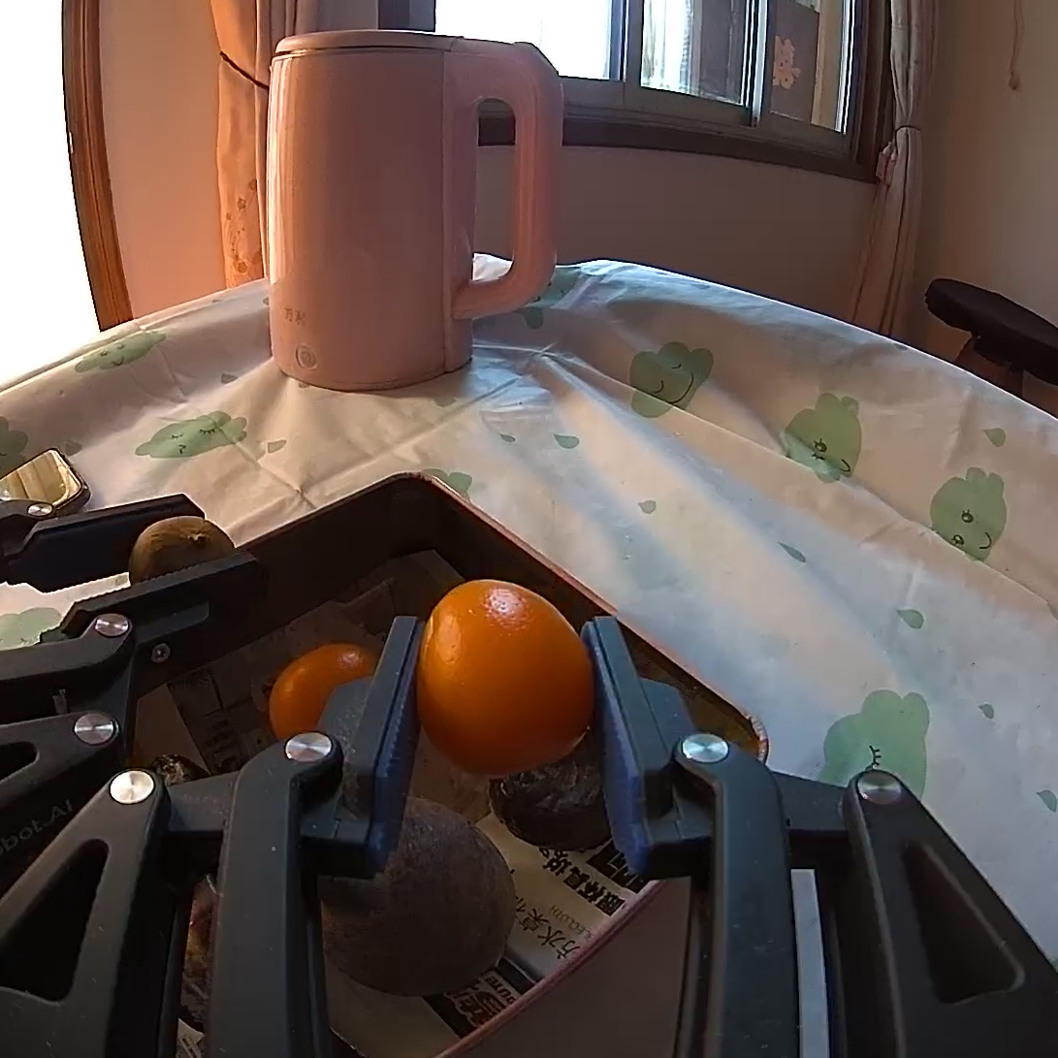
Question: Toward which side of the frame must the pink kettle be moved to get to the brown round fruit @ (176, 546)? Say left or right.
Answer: Left.

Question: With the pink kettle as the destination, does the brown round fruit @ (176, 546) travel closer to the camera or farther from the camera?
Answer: Farther.

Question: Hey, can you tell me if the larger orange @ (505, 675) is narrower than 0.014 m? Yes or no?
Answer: No.

